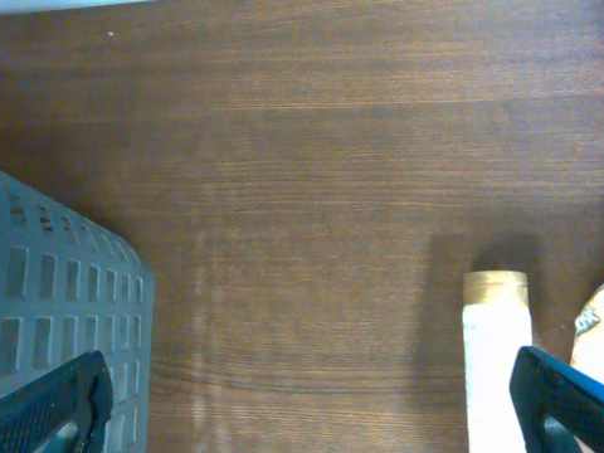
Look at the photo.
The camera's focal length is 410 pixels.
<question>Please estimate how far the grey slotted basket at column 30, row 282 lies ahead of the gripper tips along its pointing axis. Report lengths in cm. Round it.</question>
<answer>11 cm.</answer>
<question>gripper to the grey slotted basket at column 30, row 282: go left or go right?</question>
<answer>Left.</answer>
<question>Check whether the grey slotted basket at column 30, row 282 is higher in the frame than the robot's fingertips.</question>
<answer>Yes.</answer>
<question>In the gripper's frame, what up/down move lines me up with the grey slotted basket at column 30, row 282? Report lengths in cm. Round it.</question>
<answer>5 cm down.</answer>
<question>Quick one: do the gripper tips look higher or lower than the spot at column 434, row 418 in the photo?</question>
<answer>Higher.</answer>
